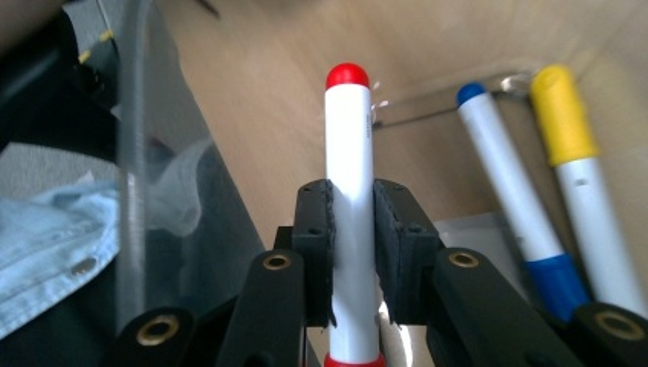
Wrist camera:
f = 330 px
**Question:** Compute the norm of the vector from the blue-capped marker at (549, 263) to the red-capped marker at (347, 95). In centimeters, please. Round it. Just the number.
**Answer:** 11

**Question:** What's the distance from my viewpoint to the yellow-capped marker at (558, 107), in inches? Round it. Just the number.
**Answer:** 6

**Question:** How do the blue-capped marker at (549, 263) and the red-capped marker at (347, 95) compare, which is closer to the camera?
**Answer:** red-capped marker

